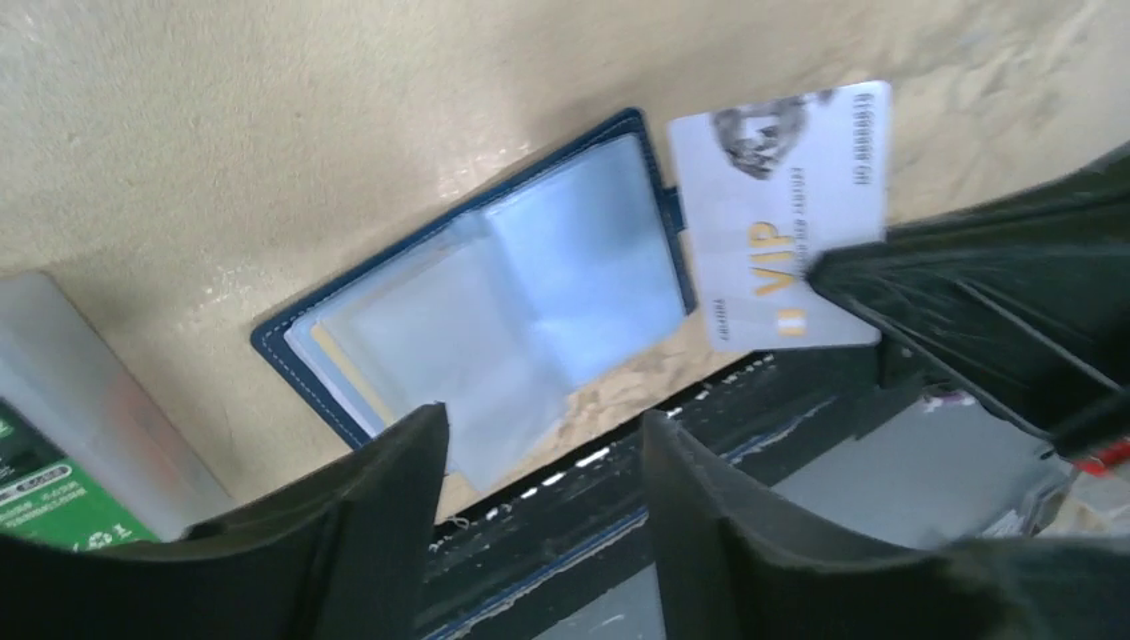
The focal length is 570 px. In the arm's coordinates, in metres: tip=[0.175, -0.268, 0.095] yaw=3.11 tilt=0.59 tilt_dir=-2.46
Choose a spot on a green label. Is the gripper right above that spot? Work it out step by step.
Green label: pixel (60, 512)
Where the gripper would land: (454, 304)
Offset right in the picture: about -0.115 m
Offset up in the picture: about -0.022 m
Picture right, in the arm's axes = (cos(yaw), sin(yaw)) = (cos(3.11), sin(3.11)) = (-1.000, 0.032)
Picture up, in the arm's axes = (-sin(yaw), cos(yaw)) = (-0.032, -1.000)
Move = offset right * picture right + offset up * picture up = -0.115 * (-1.000, 0.032) + (-0.022) * (-0.032, -1.000) = (0.116, 0.018) m
New position = tip + move = (0.175, -0.268) + (0.116, 0.018) = (0.291, -0.250) m
Length of the move = sqrt(0.116^2 + 0.018^2) = 0.117 m
Lined up (within 0.02 m)? 0.117 >= 0.02, so no
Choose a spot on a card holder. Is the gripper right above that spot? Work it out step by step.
Card holder: pixel (531, 290)
Where the gripper would land: (454, 304)
Offset right in the picture: about 0.030 m
Offset up in the picture: about 0.000 m
Picture right, in the arm's axes = (cos(yaw), sin(yaw)) = (cos(3.11), sin(3.11)) = (-1.000, 0.032)
Picture up, in the arm's axes = (-sin(yaw), cos(yaw)) = (-0.032, -1.000)
Move = offset right * picture right + offset up * picture up = 0.030 * (-1.000, 0.032) + 0.000 * (-0.032, -1.000) = (-0.030, 0.001) m
New position = tip + move = (0.175, -0.268) + (-0.030, 0.001) = (0.145, -0.267) m
Length of the move = sqrt((-0.030)^2 + 0.001^2) = 0.030 m
Lined up (within 0.02 m)? 0.030 >= 0.02, so no
